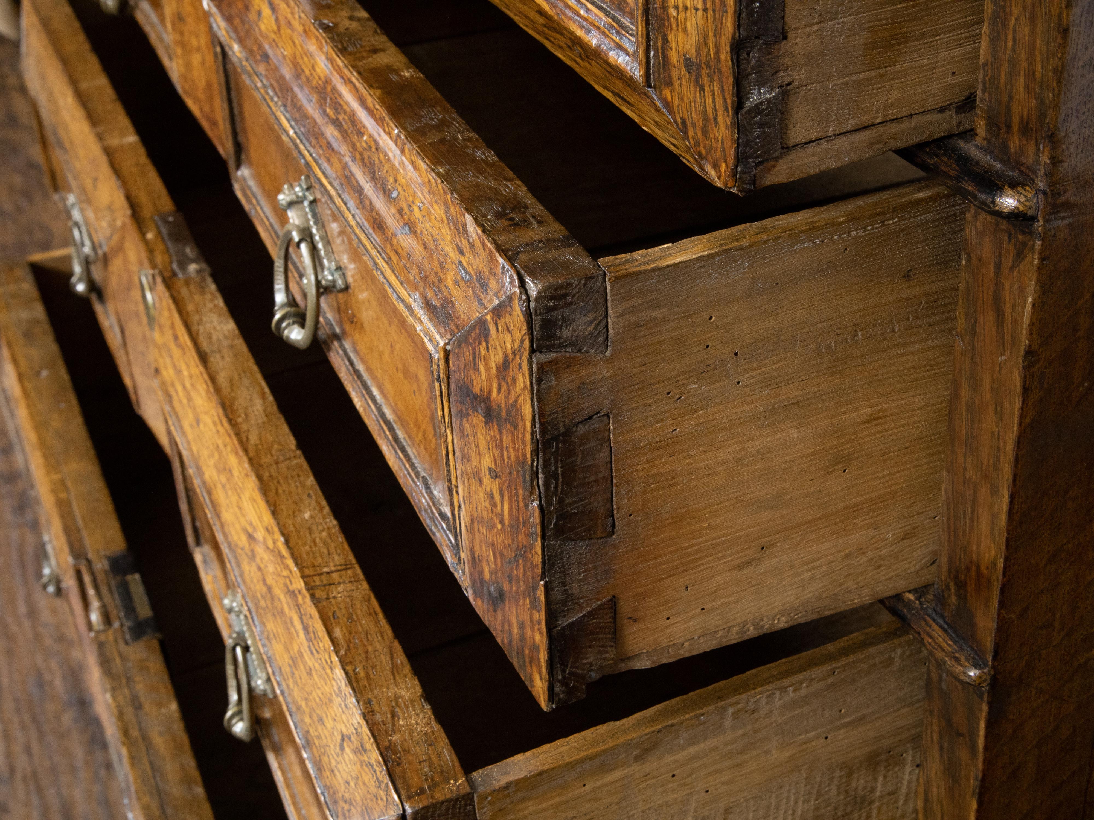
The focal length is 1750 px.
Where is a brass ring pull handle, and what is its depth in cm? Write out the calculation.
Position in the image: (311, 261)
Opposite edges: (300, 349), (307, 176)
Size in the image = √((307 − 300)² + (349 − 176)²) = 173 px
Real size ≈ 7.5 cm
Distance from the camera = focal length × real size ÷ size in the image = 1750 × 7.5 ÷ 173 = 75.9 cm
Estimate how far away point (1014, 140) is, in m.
0.589
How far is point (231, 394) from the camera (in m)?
0.839
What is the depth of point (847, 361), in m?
0.629
